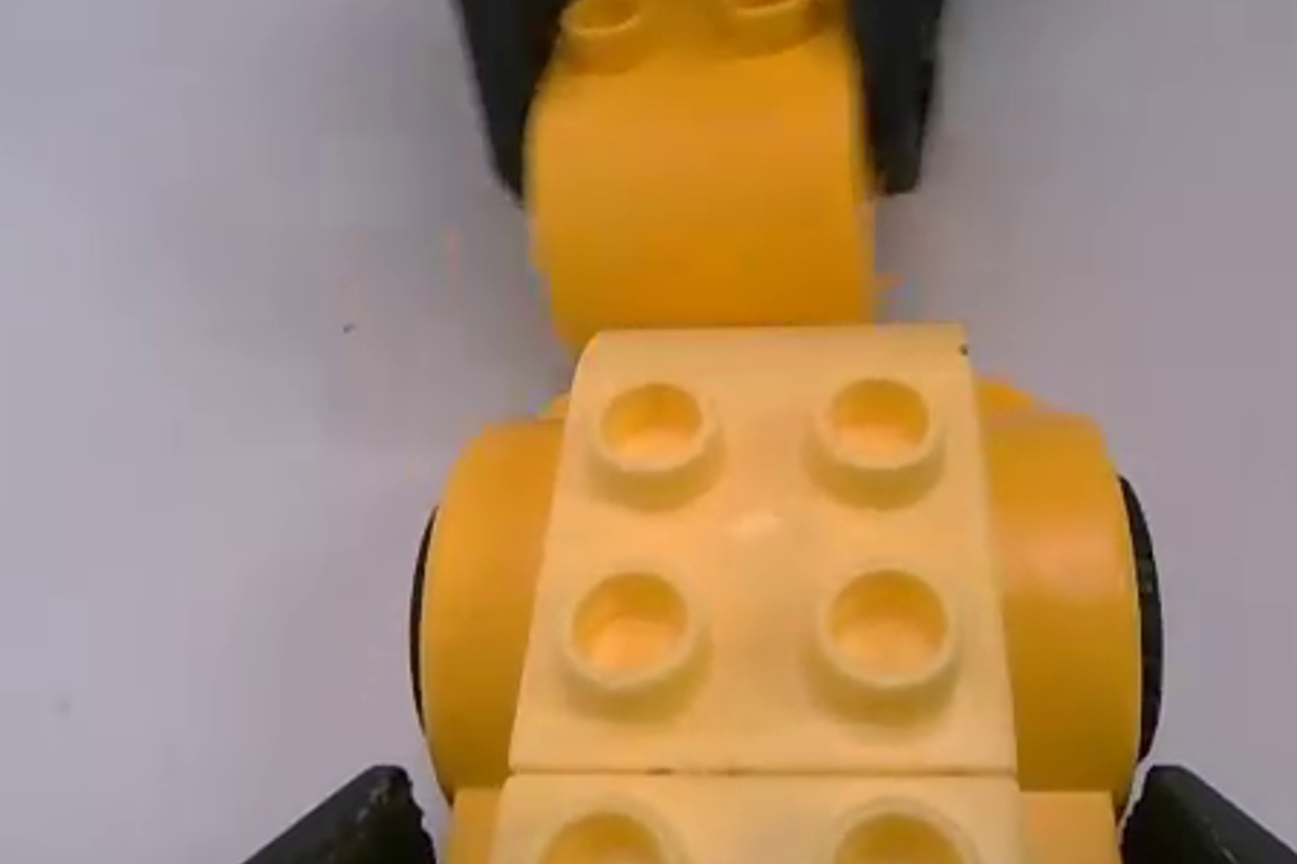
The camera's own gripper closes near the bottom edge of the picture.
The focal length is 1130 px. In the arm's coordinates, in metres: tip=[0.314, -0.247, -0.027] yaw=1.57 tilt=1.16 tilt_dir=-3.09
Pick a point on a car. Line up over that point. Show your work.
Car: at (761, 590)
Spot straight below the gripper: (767, 833)
Gap right in the image: about 0.004 m
Gap up in the image: about 0.007 m
Image right, in the arm's axes = (cos(yaw), sin(yaw)) = (cos(1.57), sin(1.57)) = (0.001, 1.000)
Image up, in the arm's axes = (-sin(yaw), cos(yaw)) = (-1.000, 0.001)
Move = gap right * image right + gap up * image up = 0.004 * (0.001, 1.000) + 0.007 * (-1.000, 0.001) = (-0.007, 0.004) m
Goal = tip + move = (0.314, -0.247) + (-0.007, 0.004) = (0.307, -0.243) m
Length of the move = sqrt((-0.007)^2 + 0.004^2) = 0.008 m
Lined up already (within 0.02 m)? 0.008 < 0.02, so yes
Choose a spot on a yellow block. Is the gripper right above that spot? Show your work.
Yellow block: at (700, 241)
Spot straight below the gripper: (767, 833)
Gap right in the image: about -0.003 m
Gap up in the image: about 0.050 m
Image right, in the arm's axes = (cos(yaw), sin(yaw)) = (cos(1.57), sin(1.57)) = (0.001, 1.000)
Image up, in the arm's axes = (-sin(yaw), cos(yaw)) = (-1.000, 0.001)
Move = gap right * image right + gap up * image up = -0.003 * (0.001, 1.000) + 0.050 * (-1.000, 0.001) = (-0.050, -0.003) m
Goal = tip + move = (0.314, -0.247) + (-0.050, -0.003) = (0.264, -0.250) m
Length of the move = sqrt((-0.050)^2 + (-0.003)^2) = 0.050 m
Lined up (within 0.02 m)? 0.050 >= 0.02, so no
